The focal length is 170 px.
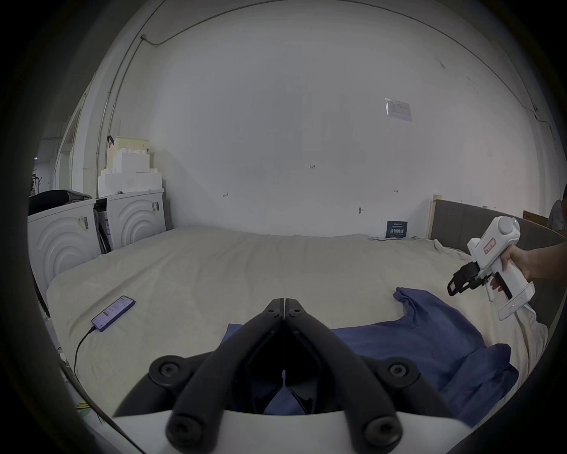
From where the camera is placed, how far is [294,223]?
1170 mm

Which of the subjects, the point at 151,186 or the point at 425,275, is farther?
the point at 151,186

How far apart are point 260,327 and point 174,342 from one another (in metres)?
0.353

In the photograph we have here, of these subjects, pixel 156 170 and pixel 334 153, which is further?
pixel 156 170

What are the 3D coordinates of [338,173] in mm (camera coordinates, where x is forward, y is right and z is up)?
(1046, 367, 364)

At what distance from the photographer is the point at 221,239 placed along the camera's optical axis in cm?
96.3

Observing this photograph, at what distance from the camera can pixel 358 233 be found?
43.72 inches

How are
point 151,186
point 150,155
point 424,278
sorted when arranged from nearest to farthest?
point 424,278, point 151,186, point 150,155

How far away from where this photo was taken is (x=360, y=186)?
1.040m

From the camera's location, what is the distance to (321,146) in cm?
102.4

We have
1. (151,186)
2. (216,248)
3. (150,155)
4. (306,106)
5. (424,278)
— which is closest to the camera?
(424,278)

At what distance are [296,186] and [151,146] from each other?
1558 mm

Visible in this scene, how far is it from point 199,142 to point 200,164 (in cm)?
19.9

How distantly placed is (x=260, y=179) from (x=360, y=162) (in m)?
0.700

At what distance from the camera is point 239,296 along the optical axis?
1.473 ft

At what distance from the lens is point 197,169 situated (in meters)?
1.207

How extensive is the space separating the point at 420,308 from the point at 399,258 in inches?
15.20

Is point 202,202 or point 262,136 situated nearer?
point 262,136

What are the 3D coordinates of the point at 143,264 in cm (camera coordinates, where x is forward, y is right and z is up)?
(55.0, -61.3, -16.2)

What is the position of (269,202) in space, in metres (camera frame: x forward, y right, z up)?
(1.169, -0.101, 0.175)

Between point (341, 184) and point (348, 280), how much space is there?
0.724m

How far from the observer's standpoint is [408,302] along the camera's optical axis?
357 mm

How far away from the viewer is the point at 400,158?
3.077ft
